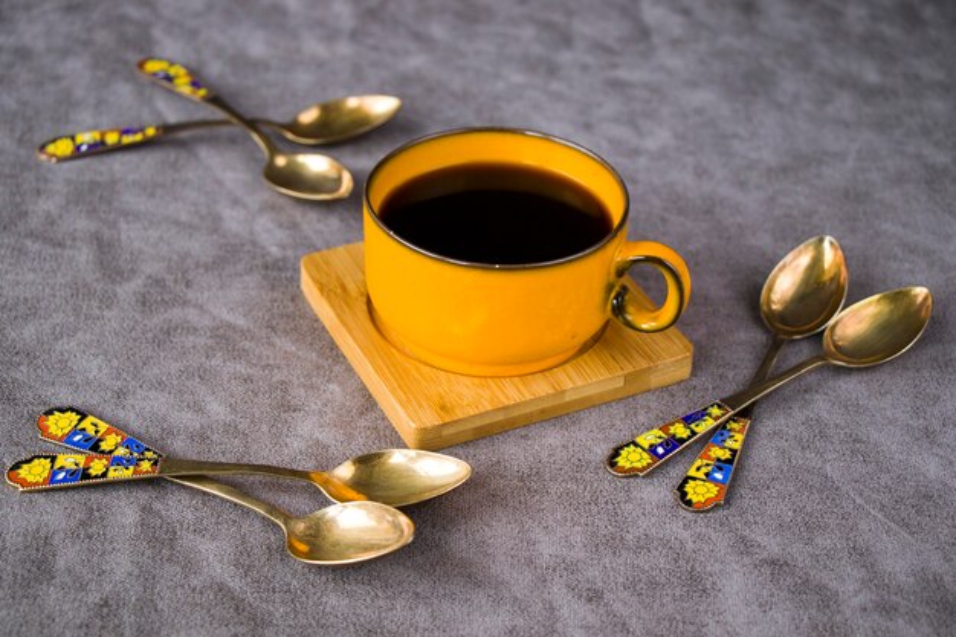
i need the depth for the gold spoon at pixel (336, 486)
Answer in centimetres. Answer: 51.8 centimetres
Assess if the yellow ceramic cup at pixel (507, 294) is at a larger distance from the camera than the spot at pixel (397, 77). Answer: no
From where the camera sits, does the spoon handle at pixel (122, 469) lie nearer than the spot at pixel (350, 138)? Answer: yes
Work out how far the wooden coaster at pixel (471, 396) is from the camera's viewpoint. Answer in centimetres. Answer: 54.4 centimetres
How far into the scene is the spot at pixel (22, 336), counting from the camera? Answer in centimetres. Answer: 57.6 centimetres
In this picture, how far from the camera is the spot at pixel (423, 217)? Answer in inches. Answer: 21.9 inches
